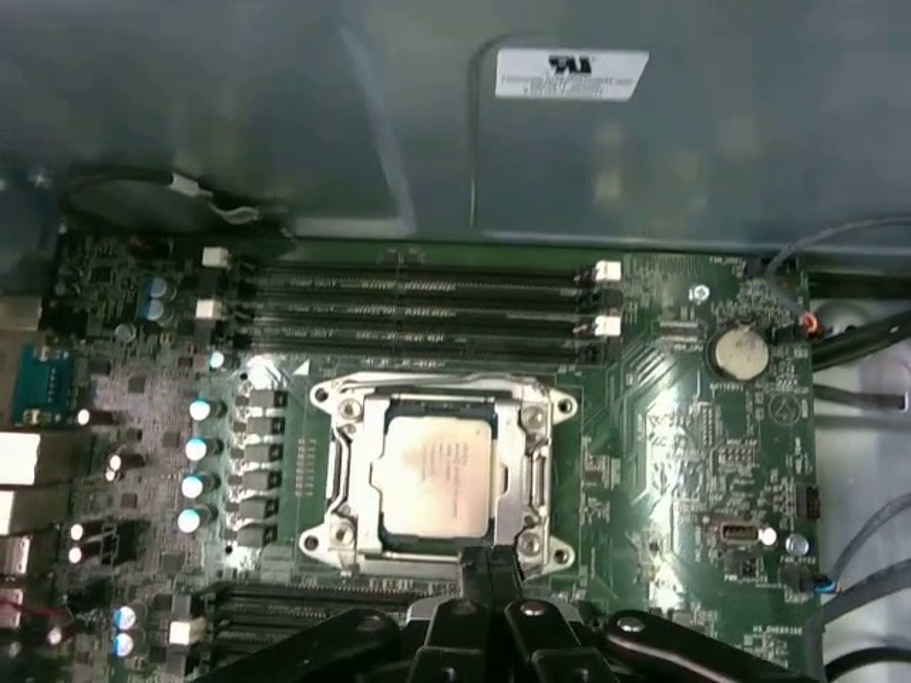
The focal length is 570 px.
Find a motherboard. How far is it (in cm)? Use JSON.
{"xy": [308, 419], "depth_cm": 21.9}
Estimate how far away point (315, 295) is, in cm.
22.4
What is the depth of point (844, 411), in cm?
23.0
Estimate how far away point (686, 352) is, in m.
0.220
